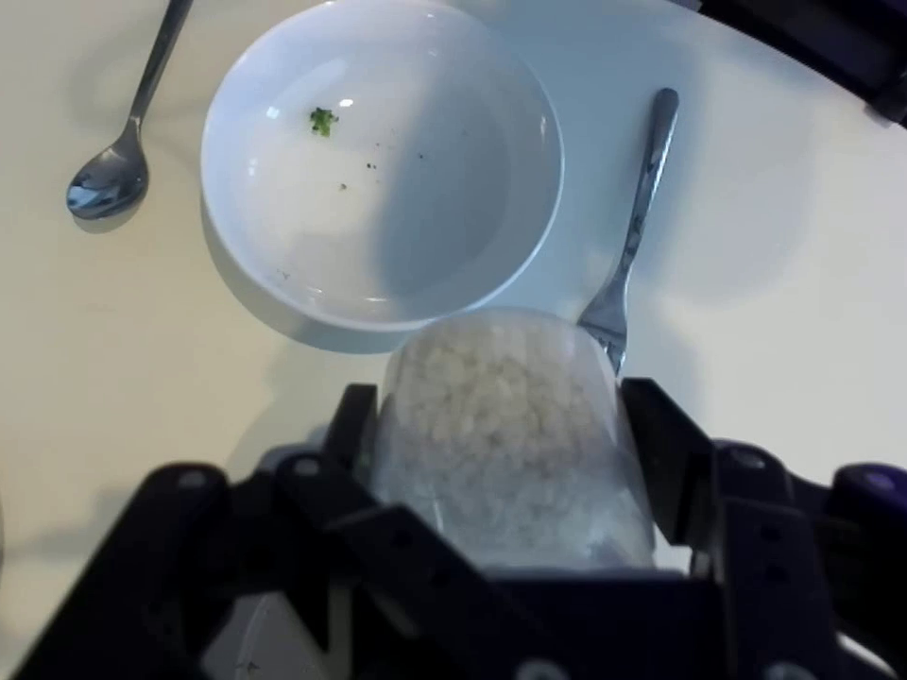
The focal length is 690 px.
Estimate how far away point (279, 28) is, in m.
0.354
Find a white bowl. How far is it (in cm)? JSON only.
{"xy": [383, 218], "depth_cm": 38.3}
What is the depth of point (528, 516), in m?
0.127
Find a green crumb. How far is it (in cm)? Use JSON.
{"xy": [319, 116], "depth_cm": 39.0}
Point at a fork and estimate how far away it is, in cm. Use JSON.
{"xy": [606, 314], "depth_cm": 37.5}
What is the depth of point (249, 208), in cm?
36.7
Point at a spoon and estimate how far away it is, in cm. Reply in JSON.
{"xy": [106, 190], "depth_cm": 37.7}
